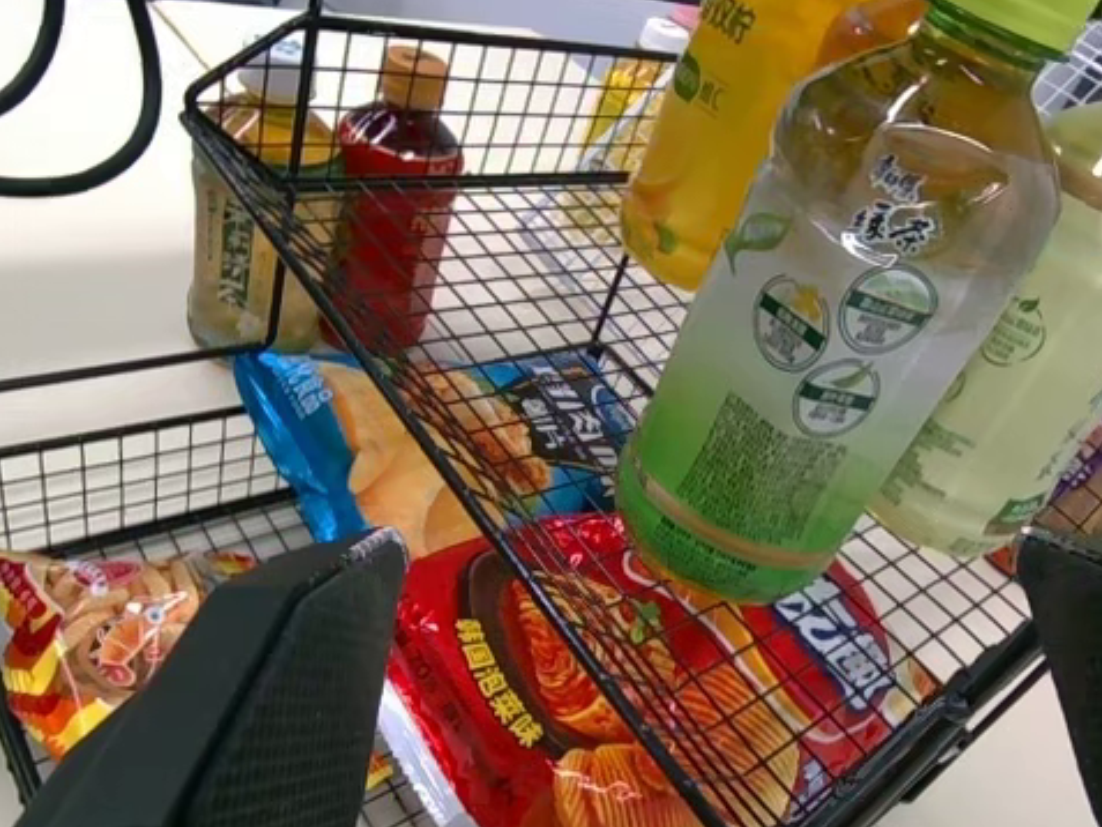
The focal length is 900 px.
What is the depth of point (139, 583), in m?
0.272
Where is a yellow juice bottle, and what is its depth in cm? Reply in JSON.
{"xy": [772, 1], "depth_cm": 26.3}
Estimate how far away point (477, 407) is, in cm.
34.5
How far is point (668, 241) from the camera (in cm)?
31.8
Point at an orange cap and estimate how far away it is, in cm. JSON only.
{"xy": [414, 77], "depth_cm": 39.3}
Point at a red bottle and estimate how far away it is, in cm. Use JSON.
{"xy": [393, 227], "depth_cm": 41.7}
